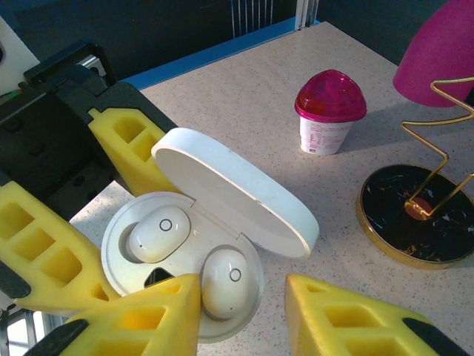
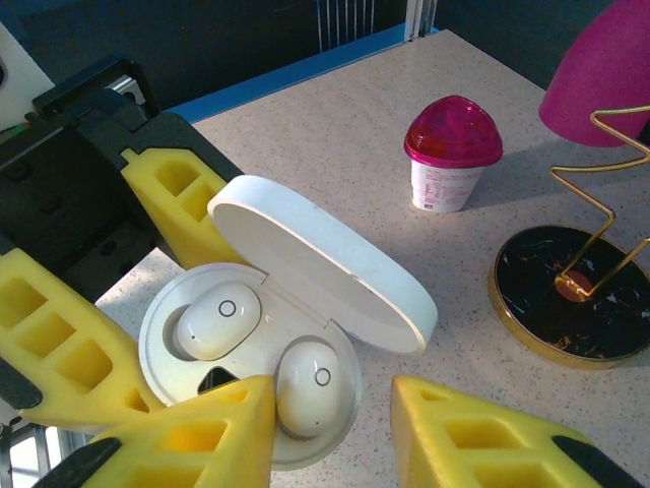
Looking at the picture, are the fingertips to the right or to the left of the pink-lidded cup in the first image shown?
left
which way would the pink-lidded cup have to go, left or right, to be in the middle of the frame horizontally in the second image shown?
left
